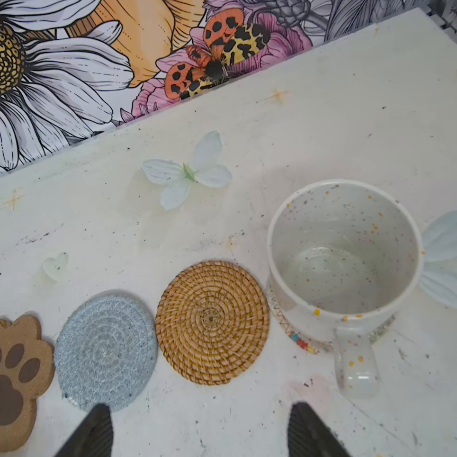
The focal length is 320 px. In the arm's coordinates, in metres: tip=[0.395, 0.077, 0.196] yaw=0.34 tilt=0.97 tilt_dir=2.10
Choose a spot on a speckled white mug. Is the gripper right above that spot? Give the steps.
Speckled white mug: at (345, 256)
Going straight down, the gripper lands at: (262, 414)
Gap right in the picture ~ 0.083 m
Gap up in the picture ~ 0.116 m
Picture right, in the arm's axes = (cos(yaw), sin(yaw)) = (cos(0.34), sin(0.34)) = (0.943, 0.333)
Picture up, in the arm's axes = (-sin(yaw), cos(yaw)) = (-0.333, 0.943)
Move = gap right * picture right + gap up * picture up = 0.083 * (0.943, 0.333) + 0.116 * (-0.333, 0.943) = (0.040, 0.137) m
Goal = tip + move = (0.395, 0.077) + (0.040, 0.137) = (0.435, 0.214) m
Distance to move = sqrt(0.040**2 + 0.137**2) = 0.143 m
Lined up (within 0.02 m)? 0.143 >= 0.02, so no
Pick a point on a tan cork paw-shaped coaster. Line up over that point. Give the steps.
Tan cork paw-shaped coaster: at (4, 372)
Going straight down, the gripper lands at: (262, 414)
Gap right in the picture ~ -0.253 m
Gap up in the picture ~ 0.033 m
Picture right, in the arm's axes = (cos(yaw), sin(yaw)) = (cos(0.34), sin(0.34)) = (0.943, 0.333)
Picture up, in the arm's axes = (-sin(yaw), cos(yaw)) = (-0.333, 0.943)
Move = gap right * picture right + gap up * picture up = -0.253 * (0.943, 0.333) + 0.033 * (-0.333, 0.943) = (-0.250, -0.053) m
Goal = tip + move = (0.395, 0.077) + (-0.250, -0.053) = (0.145, 0.024) m
Distance to move = sqrt((-0.250)**2 + (-0.053)**2) = 0.256 m
Lined up to begin with (within 0.02 m)? 0.256 >= 0.02, so no
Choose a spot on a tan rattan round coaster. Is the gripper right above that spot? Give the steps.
Tan rattan round coaster: at (213, 308)
Going straight down, the gripper lands at: (262, 414)
Gap right in the picture ~ -0.039 m
Gap up in the picture ~ 0.083 m
Picture right, in the arm's axes = (cos(yaw), sin(yaw)) = (cos(0.34), sin(0.34)) = (0.943, 0.333)
Picture up, in the arm's axes = (-sin(yaw), cos(yaw)) = (-0.333, 0.943)
Move = gap right * picture right + gap up * picture up = -0.039 * (0.943, 0.333) + 0.083 * (-0.333, 0.943) = (-0.064, 0.065) m
Goal = tip + move = (0.395, 0.077) + (-0.064, 0.065) = (0.331, 0.142) m
Distance to move = sqrt((-0.064)**2 + 0.065**2) = 0.091 m
Lined up (within 0.02 m)? 0.091 >= 0.02, so no
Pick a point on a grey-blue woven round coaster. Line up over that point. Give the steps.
Grey-blue woven round coaster: at (105, 353)
Going straight down, the gripper lands at: (262, 414)
Gap right in the picture ~ -0.143 m
Gap up in the picture ~ 0.048 m
Picture right, in the arm's axes = (cos(yaw), sin(yaw)) = (cos(0.34), sin(0.34)) = (0.943, 0.333)
Picture up, in the arm's axes = (-sin(yaw), cos(yaw)) = (-0.333, 0.943)
Move = gap right * picture right + gap up * picture up = -0.143 * (0.943, 0.333) + 0.048 * (-0.333, 0.943) = (-0.151, -0.002) m
Goal = tip + move = (0.395, 0.077) + (-0.151, -0.002) = (0.244, 0.075) m
Distance to move = sqrt((-0.151)**2 + (-0.002)**2) = 0.151 m
Lined up to begin with (within 0.02 m)? 0.151 >= 0.02, so no
